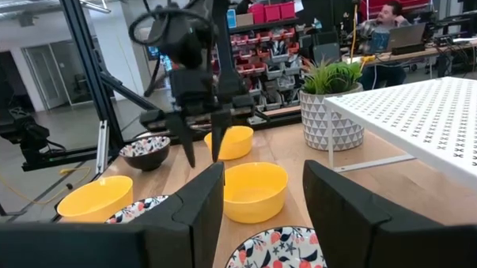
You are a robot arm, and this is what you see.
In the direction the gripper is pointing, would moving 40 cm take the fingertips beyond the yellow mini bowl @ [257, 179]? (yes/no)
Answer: yes
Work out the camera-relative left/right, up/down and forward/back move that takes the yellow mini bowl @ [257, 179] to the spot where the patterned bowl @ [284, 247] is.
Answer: 1.4 cm right, 3.4 cm down, 17.9 cm back
